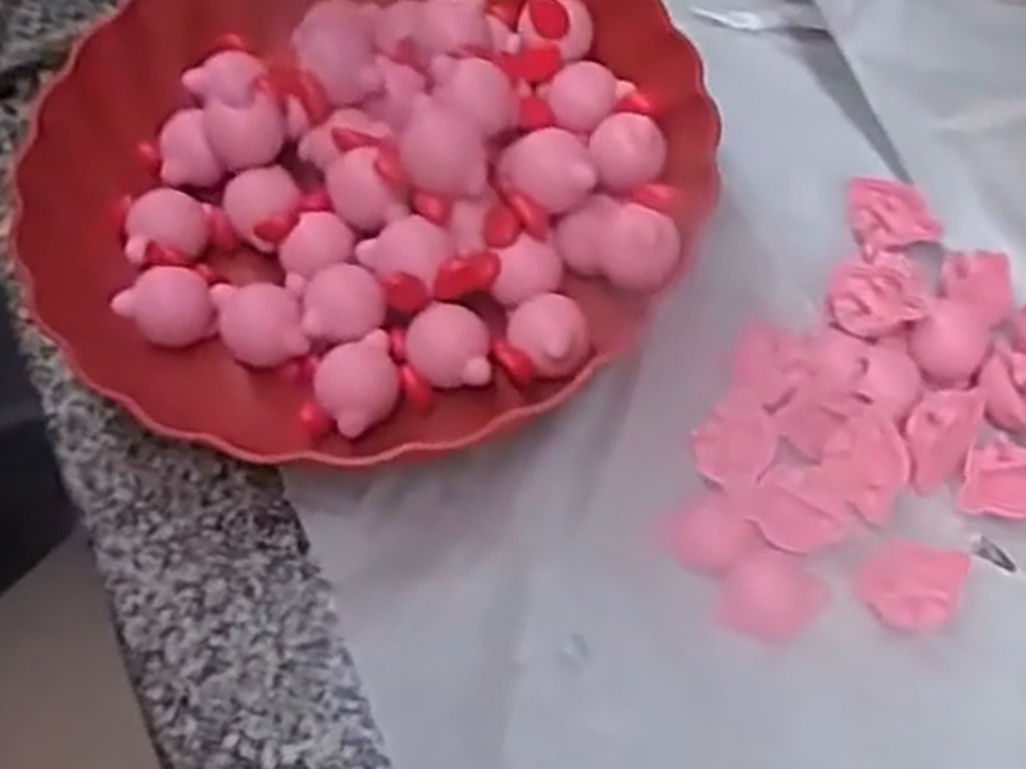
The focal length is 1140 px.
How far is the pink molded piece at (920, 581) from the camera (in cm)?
36.9
